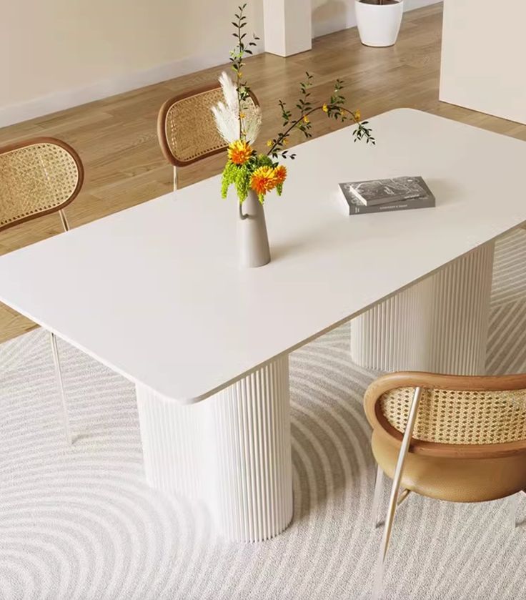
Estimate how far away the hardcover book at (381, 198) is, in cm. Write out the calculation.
Endpoints: (344, 199), (430, 190)
Physical size ≈ 22.7 cm
Apparent size = √((430 - 344)² + (199 - 190)²) = 86 px
Focal length ≈ 980 px
Depth = focal length × physical size / apparent size = 980 × 22.7 / 86 = 258.7 cm
